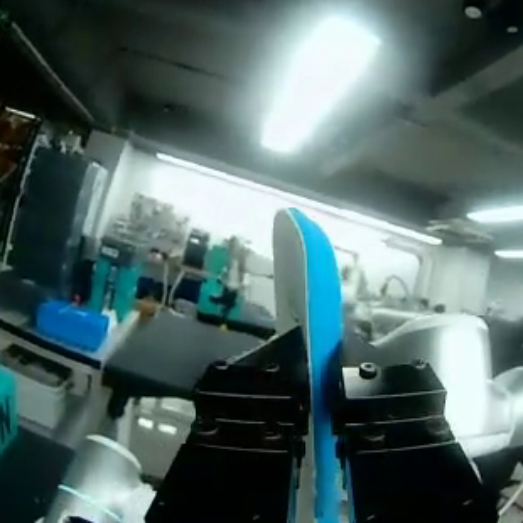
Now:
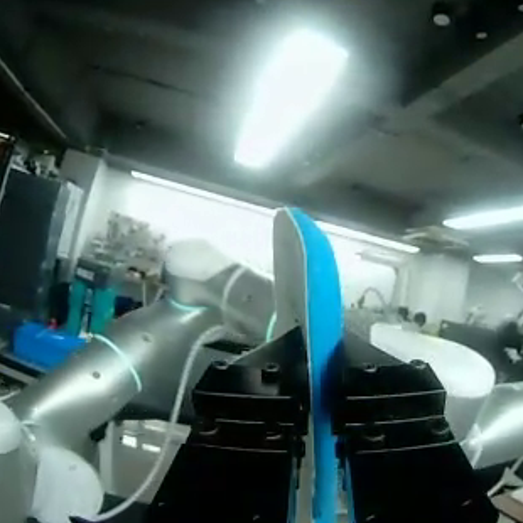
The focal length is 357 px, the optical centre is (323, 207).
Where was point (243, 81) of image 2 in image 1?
[273, 67]
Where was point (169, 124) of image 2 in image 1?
[197, 107]
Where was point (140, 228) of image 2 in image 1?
[164, 210]
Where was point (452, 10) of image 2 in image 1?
[484, 3]
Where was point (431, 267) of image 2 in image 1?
[453, 259]
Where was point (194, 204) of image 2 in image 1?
[220, 188]
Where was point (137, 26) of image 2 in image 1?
[168, 9]
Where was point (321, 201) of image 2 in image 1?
[346, 189]
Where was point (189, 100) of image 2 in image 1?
[218, 84]
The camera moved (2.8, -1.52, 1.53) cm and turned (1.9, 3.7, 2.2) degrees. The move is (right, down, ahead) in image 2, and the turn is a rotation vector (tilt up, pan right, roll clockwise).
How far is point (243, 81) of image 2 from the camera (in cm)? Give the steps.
In image 1: (273, 67)
Lens distortion: too large to triangulate
Estimated depth ≈ 349.3 cm
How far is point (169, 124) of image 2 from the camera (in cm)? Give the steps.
In image 1: (197, 107)
Lens distortion: too large to triangulate
Estimated depth ≈ 482.8 cm
